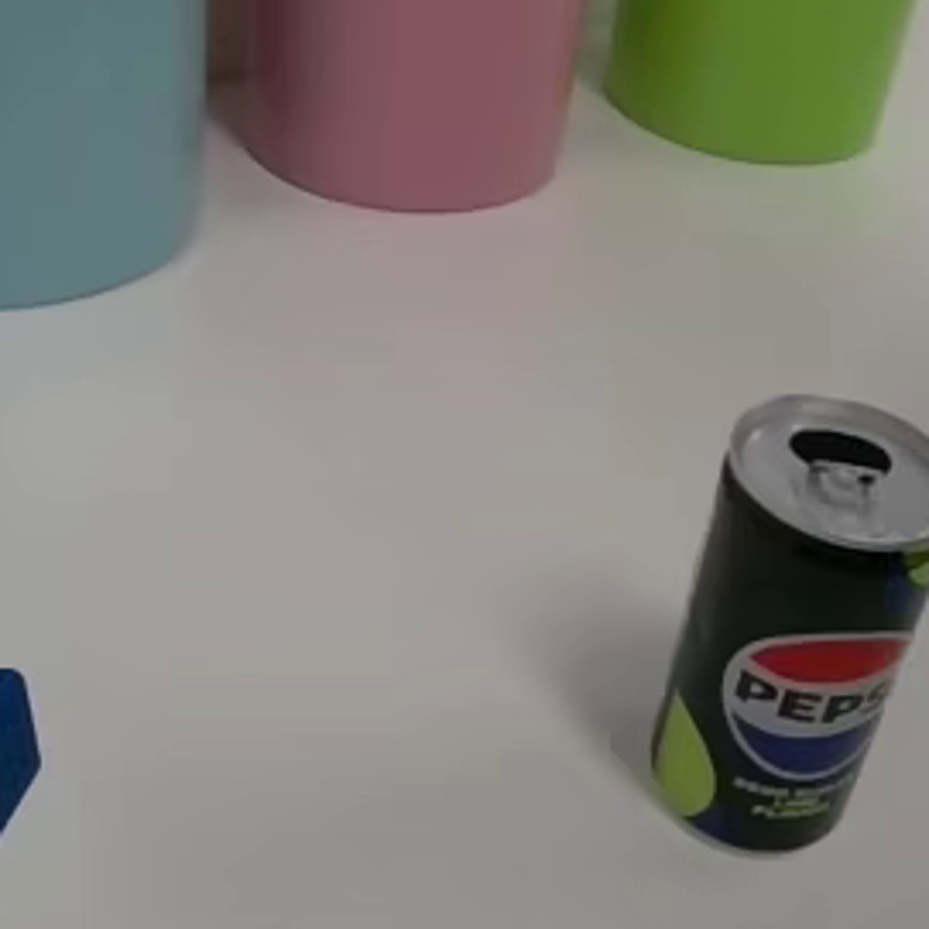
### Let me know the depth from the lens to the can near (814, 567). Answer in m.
0.283 m, roughly.

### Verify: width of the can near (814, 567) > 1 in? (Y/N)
Y.

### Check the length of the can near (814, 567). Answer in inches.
4.4 in end to end.

